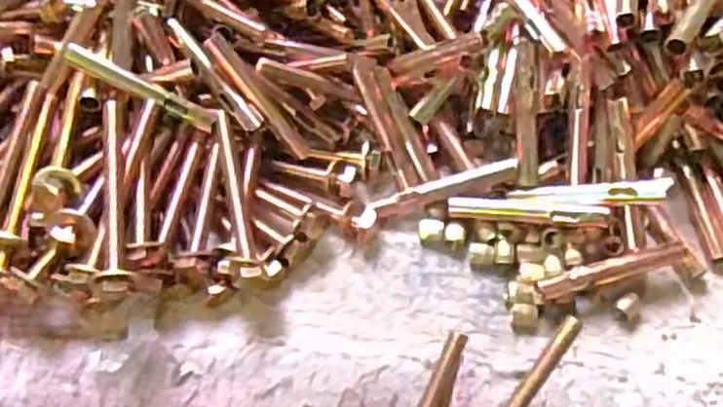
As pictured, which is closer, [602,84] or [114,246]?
[114,246]

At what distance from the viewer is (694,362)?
0.37 metres

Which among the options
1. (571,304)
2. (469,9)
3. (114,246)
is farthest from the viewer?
(469,9)

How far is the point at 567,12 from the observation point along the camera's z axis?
0.40 m

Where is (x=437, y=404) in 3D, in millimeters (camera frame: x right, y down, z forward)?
(33, 89, 319)

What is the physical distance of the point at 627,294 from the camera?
38.8 cm

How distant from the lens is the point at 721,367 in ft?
1.21

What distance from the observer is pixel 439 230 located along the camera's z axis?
0.40 metres

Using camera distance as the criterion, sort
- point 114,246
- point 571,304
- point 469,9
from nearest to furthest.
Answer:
1. point 114,246
2. point 571,304
3. point 469,9

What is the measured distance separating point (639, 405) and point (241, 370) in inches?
7.93

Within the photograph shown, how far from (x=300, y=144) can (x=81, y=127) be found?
12.1cm

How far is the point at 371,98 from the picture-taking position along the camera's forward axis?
0.42 m

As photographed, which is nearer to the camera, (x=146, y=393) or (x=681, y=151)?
(x=146, y=393)

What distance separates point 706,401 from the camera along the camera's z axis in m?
0.36

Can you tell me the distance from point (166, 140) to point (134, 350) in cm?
11.6

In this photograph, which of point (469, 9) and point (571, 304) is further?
point (469, 9)

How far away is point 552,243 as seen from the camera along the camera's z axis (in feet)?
1.29

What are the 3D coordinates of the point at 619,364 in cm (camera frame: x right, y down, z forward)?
(13.3, 8.3, 37.0)

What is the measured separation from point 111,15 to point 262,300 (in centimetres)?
18.0

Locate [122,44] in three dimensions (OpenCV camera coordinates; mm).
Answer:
(-134, -89, 402)

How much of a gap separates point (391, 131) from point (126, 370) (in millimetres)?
194

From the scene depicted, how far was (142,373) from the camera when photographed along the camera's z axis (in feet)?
1.20

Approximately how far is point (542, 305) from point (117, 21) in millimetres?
280
